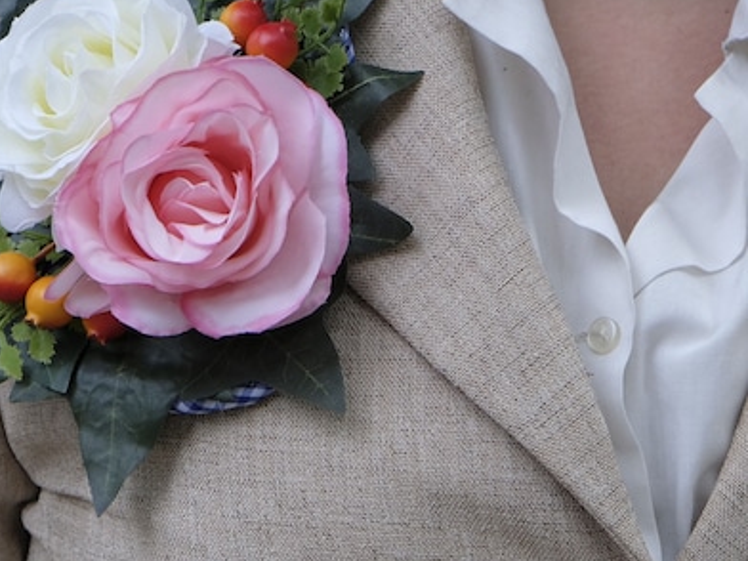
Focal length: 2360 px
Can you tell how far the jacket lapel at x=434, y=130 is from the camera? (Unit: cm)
around 73.0 cm
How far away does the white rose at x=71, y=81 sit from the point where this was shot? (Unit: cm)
around 70.5 cm
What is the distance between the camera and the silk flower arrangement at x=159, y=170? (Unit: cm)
around 69.2 cm
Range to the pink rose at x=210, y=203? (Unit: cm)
around 69.6 cm
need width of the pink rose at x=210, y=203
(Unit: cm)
around 9.5 cm
